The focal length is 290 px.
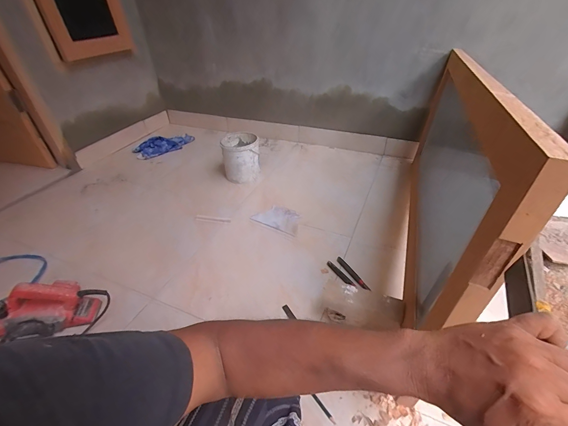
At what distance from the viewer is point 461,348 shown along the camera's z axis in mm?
255

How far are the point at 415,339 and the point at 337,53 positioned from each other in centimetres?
139.7

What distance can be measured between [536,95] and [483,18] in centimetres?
36.7

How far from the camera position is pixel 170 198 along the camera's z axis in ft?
4.65

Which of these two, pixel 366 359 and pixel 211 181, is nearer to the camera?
pixel 366 359

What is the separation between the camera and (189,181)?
1.46 m

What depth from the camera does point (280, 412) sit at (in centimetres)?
51.4

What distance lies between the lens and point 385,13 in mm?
1193

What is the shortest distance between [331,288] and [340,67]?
1099mm

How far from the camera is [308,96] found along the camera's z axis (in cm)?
153.6

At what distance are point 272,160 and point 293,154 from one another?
0.414 ft

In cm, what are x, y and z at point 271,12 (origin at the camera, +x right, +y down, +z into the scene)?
(-6.1, -96.9, 139.8)

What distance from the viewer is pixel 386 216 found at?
1184 millimetres

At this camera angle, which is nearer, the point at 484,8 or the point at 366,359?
the point at 366,359

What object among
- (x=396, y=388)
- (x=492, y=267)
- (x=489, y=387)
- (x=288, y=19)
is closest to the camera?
(x=489, y=387)

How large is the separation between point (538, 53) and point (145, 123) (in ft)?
6.70

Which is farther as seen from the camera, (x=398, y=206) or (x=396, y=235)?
(x=398, y=206)

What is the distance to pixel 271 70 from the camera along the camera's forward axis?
1.55 meters

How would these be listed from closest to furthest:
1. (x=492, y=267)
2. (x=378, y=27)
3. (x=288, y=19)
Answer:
(x=492, y=267) < (x=378, y=27) < (x=288, y=19)

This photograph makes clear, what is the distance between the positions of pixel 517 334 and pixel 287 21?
154.4 centimetres

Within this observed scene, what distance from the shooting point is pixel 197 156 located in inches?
65.88

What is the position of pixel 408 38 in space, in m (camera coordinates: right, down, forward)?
(0.526, -0.738, 1.224)

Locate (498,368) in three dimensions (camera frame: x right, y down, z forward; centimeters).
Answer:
(16.6, 12.1, 22.4)
